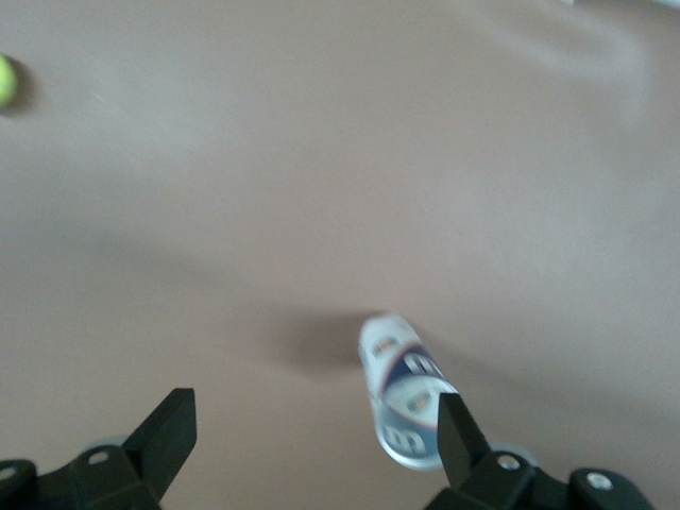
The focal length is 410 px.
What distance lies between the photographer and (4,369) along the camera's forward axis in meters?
0.526

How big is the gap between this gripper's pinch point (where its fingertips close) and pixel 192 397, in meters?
0.048

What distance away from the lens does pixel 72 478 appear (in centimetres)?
9.9

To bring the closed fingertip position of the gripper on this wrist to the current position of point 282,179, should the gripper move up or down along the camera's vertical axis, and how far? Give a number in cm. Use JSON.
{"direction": "up", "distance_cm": 16.2}

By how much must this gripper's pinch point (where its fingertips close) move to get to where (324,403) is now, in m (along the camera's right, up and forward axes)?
(-0.015, -0.128, 0.381)

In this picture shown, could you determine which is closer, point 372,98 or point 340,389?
point 372,98

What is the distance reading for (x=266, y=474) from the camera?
0.555 metres

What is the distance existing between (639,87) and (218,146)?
52.5cm

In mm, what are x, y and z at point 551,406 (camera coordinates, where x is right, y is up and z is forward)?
(284, -200, 556)

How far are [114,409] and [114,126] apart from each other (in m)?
0.361

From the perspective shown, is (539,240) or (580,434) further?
(580,434)

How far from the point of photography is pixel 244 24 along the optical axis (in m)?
0.485

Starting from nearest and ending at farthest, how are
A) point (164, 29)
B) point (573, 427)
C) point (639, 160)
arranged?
point (164, 29) < point (639, 160) < point (573, 427)

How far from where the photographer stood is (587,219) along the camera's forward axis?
1.727 feet

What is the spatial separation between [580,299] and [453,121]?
286 millimetres

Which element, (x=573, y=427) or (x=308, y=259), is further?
(x=573, y=427)

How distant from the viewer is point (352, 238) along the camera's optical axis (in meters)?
0.520

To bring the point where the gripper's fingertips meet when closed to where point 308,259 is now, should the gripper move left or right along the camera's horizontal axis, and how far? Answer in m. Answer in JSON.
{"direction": "left", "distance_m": 0.034}

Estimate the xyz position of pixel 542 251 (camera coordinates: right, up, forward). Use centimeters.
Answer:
(25.7, 1.1, 53.0)

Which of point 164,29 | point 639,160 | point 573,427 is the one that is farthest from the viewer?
point 573,427

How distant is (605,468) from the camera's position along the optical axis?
570 millimetres

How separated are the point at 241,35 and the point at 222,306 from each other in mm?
330

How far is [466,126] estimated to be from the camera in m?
0.507

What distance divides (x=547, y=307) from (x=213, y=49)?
53.0 cm

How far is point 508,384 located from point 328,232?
1.034ft

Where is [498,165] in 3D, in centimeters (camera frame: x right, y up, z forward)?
(19.5, 11.8, 51.4)

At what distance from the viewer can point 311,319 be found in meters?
0.531
